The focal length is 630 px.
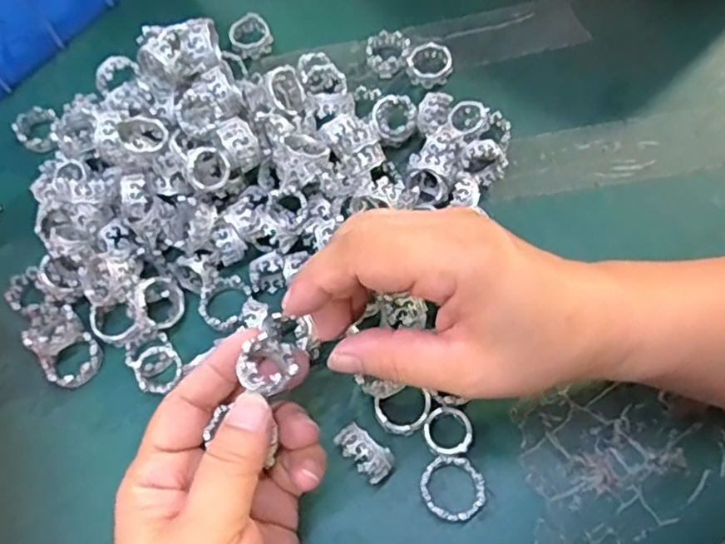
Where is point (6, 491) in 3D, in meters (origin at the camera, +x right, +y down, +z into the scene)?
(-0.170, 0.105, 0.303)

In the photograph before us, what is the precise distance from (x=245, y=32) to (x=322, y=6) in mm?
58

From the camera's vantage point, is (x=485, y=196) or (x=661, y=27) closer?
(x=485, y=196)

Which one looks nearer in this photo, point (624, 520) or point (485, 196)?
point (624, 520)

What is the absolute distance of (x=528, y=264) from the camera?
0.222 m

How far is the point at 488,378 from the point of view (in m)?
0.228

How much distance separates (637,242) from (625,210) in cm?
2.0

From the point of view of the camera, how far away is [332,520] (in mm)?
286

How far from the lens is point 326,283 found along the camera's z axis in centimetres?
22.5

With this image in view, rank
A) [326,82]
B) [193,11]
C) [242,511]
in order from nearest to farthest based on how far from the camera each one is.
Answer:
[242,511] → [326,82] → [193,11]

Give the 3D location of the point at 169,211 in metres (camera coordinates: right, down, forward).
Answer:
(-0.103, -0.032, 0.337)

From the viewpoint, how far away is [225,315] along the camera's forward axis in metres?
0.332

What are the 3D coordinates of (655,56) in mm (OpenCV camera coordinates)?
(182, -134, 395)

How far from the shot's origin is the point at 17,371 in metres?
0.333

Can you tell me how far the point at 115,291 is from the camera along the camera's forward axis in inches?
12.56

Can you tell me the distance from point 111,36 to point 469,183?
0.921ft

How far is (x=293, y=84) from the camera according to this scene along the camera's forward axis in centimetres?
36.3

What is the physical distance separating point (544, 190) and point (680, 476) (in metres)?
0.160

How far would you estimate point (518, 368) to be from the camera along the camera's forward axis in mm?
226

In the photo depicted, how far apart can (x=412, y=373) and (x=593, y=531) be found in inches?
4.78

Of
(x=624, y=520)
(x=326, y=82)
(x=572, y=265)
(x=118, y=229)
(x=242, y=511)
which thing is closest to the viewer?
(x=242, y=511)

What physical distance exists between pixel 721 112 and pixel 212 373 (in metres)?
0.325
